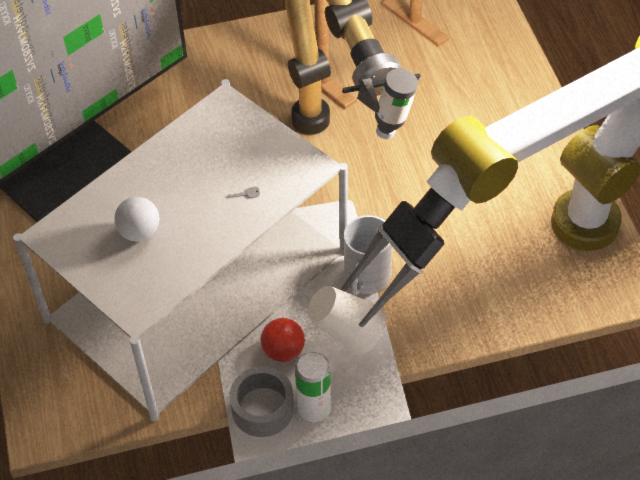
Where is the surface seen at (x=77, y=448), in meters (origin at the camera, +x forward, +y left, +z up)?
(1.923, 0.377, -0.324)

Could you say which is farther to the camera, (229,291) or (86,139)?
(86,139)

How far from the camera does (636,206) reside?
3144 mm

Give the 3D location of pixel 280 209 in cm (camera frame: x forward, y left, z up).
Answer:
(189.8, 6.1, 4.7)

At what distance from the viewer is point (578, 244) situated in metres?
2.116

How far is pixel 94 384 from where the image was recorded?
1990 millimetres

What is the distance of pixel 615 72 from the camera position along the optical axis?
1.859 metres

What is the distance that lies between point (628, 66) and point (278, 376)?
0.716 meters

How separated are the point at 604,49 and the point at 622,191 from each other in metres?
1.543

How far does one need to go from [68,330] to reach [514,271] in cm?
75.6

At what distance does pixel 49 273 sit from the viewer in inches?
83.50

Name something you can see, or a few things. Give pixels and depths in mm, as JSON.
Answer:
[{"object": "ball", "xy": [136, 219], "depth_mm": 1817}, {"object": "can", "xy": [313, 387], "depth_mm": 1846}]

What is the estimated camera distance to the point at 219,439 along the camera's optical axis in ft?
9.099

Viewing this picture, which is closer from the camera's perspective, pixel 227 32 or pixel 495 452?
pixel 495 452

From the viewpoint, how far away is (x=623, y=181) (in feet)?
6.587

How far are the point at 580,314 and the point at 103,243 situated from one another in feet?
2.597

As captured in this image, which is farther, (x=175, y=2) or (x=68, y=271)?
(x=175, y=2)

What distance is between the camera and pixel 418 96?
2.350m
